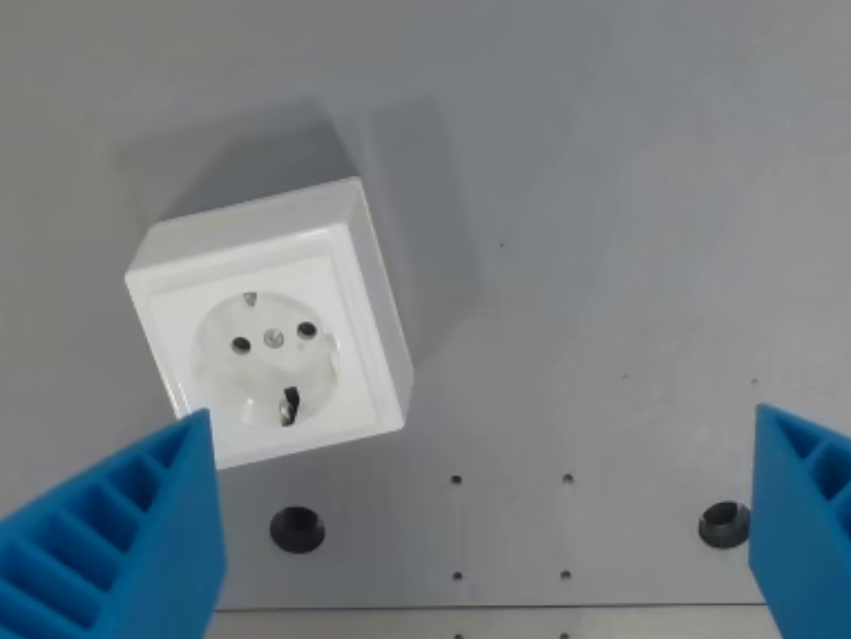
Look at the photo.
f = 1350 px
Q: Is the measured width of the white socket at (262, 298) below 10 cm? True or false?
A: True.
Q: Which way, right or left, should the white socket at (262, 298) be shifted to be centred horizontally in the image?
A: right
